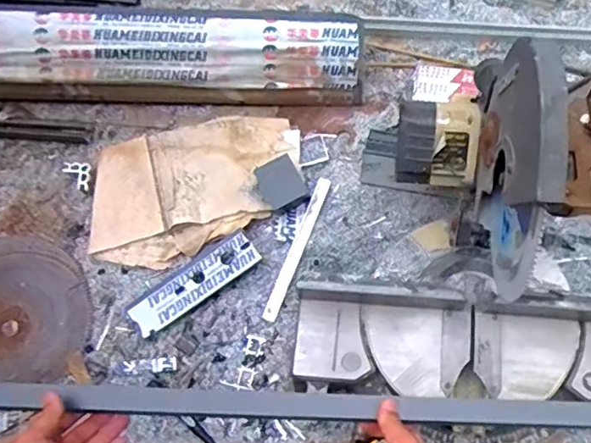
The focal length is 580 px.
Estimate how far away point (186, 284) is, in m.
0.854
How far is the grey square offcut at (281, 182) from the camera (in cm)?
91.4
